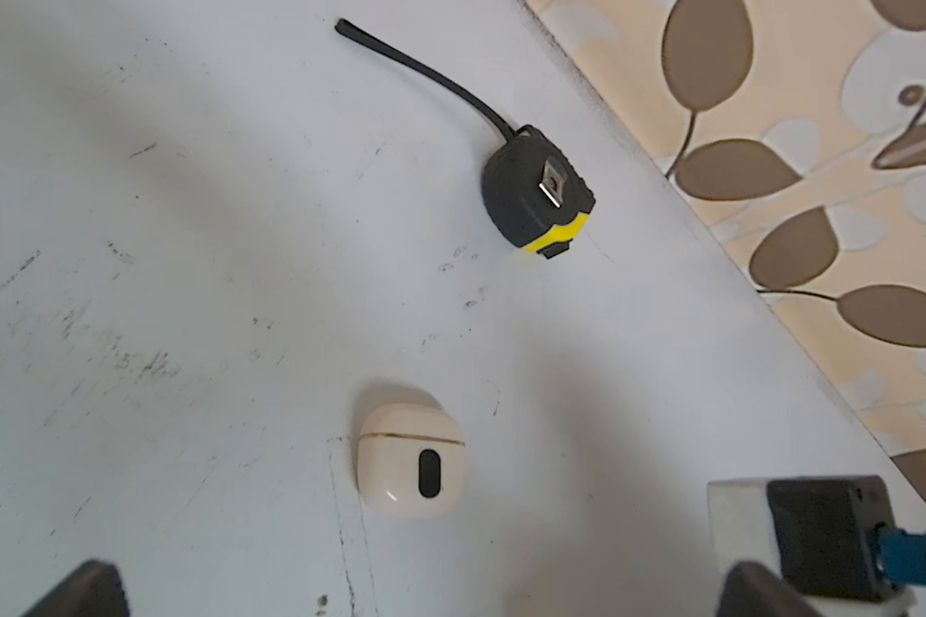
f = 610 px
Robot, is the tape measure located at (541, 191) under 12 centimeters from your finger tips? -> No
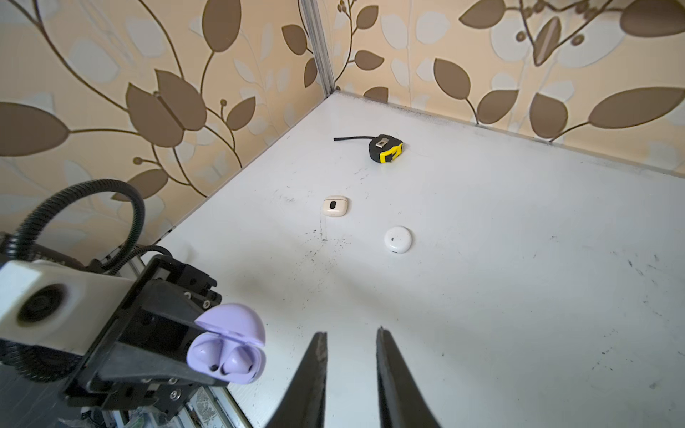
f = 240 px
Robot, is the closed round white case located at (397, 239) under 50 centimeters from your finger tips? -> Yes
